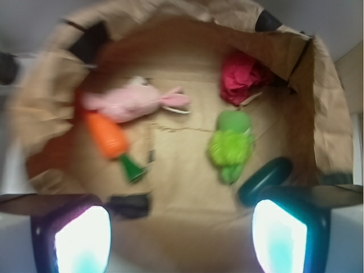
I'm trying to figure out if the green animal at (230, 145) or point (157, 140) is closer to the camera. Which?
The green animal at (230, 145).
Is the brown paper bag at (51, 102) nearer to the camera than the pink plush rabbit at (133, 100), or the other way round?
The brown paper bag.
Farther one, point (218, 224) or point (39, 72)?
Point (218, 224).
